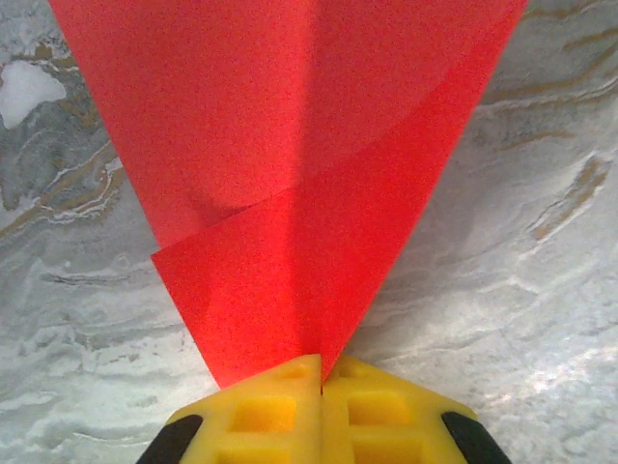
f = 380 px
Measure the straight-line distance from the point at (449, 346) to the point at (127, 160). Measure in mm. 97 mm
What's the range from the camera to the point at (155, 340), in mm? 102 mm
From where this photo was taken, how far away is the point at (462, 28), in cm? 9.2 cm
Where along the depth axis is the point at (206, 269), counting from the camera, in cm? 9.7 cm
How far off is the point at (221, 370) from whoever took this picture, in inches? 3.9 in
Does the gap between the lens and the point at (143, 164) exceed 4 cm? yes
